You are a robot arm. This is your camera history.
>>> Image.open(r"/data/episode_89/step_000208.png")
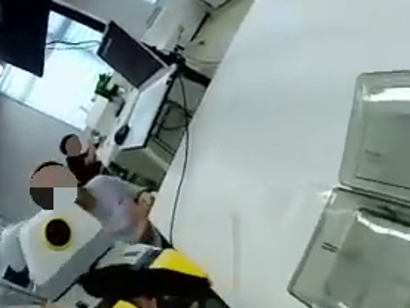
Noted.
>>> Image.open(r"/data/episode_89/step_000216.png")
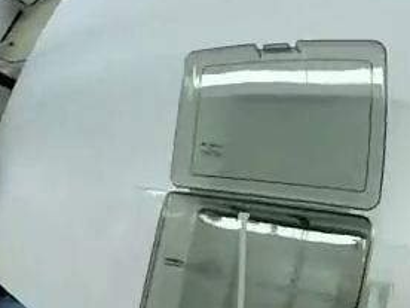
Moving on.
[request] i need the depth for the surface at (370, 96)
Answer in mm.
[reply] 191 mm
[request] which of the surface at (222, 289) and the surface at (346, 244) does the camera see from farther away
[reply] The surface at (222, 289)
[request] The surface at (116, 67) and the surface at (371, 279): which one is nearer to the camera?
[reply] The surface at (371, 279)
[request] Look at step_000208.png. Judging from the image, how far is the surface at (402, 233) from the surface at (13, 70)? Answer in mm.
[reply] 4559 mm
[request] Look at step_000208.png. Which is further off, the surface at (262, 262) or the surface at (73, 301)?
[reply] The surface at (262, 262)
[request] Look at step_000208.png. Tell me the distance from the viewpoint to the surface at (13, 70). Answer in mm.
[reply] 3617 mm
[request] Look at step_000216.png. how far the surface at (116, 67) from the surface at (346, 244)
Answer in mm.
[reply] 397 mm
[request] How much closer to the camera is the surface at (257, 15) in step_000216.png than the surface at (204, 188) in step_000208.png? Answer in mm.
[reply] 298 mm
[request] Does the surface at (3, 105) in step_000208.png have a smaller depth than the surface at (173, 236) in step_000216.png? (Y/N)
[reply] N
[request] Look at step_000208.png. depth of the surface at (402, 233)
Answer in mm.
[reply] 247 mm
